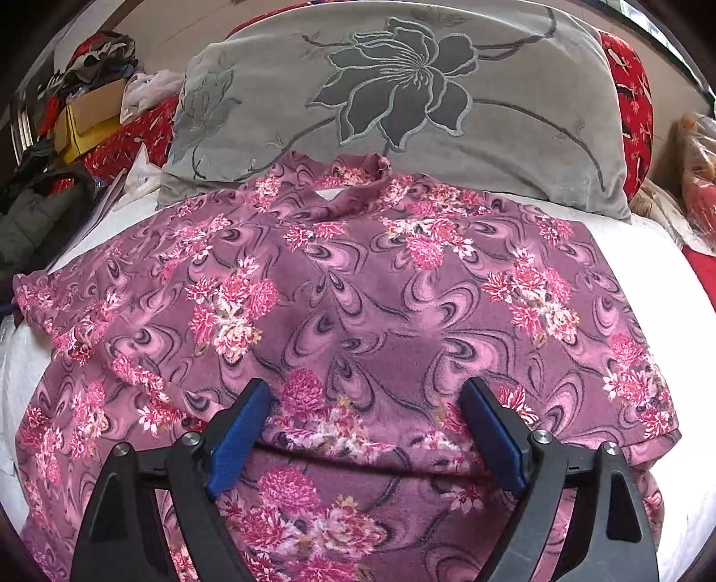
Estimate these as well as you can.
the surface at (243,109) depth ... 23.6 centimetres.
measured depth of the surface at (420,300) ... 12.8 centimetres.
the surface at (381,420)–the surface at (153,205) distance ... 44.5 centimetres.
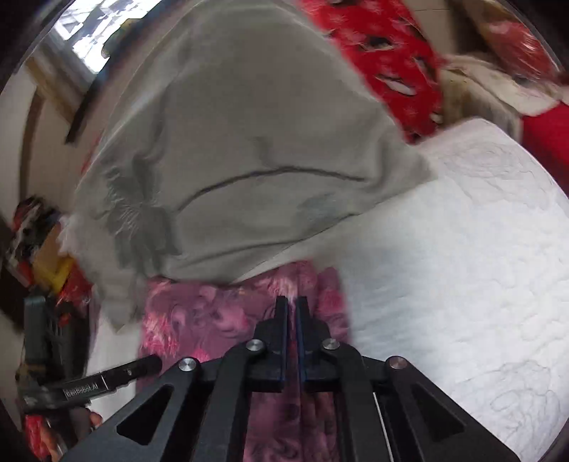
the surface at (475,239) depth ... 11.5 centimetres.
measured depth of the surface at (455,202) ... 14.0 centimetres.
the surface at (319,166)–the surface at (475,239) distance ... 13.7 centimetres.
